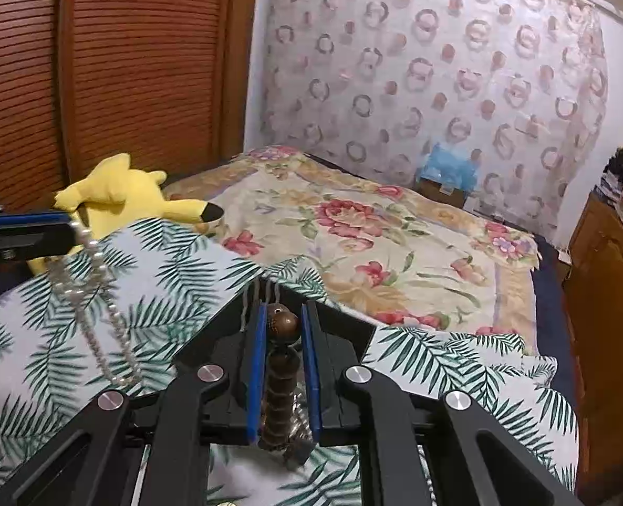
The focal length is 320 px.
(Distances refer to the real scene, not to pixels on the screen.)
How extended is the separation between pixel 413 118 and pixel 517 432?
1.928 m

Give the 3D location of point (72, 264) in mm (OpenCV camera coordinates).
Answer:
(-328, 21, 359)

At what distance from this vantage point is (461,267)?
997 mm

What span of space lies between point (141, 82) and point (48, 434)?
106.3 cm

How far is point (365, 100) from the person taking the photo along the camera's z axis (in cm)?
189.0

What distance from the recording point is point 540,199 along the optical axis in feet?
5.346

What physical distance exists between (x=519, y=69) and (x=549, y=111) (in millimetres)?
297

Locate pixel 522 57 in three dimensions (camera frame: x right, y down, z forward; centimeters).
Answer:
(126.7, -109.2, 132.8)

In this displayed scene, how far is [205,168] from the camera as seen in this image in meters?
1.300

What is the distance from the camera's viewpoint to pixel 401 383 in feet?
0.985

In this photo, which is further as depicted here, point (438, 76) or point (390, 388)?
point (438, 76)

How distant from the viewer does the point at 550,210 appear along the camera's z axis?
162.4 centimetres

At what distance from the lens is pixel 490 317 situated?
2.657 feet

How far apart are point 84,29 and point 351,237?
1.070 metres

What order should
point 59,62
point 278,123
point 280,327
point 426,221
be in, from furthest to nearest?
1. point 278,123
2. point 426,221
3. point 59,62
4. point 280,327

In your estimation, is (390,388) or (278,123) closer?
(390,388)

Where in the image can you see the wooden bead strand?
(279, 381)

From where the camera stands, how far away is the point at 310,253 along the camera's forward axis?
0.941 m
